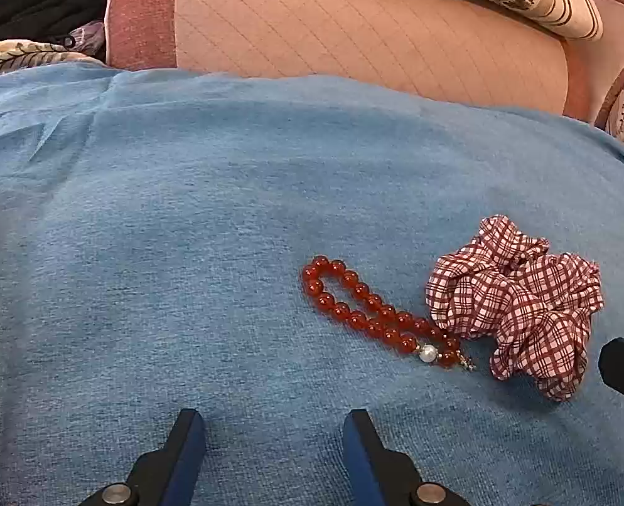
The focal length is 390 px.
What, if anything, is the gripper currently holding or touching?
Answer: Nothing; it appears empty.
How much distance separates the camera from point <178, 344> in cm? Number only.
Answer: 13.1
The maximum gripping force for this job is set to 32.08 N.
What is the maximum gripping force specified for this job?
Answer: The maximum gripping force is 32.08 N.
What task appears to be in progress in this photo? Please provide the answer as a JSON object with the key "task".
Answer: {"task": "picking up or moving small accessories on a blue cloth"}
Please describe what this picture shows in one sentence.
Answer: A red beaded bracelet and a checked fabric scrunchie lie on a blue cloth in front of a pair of open gripper fingers.
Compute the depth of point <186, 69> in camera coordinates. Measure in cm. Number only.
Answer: 43.4
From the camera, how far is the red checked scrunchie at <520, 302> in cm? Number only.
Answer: 13.9
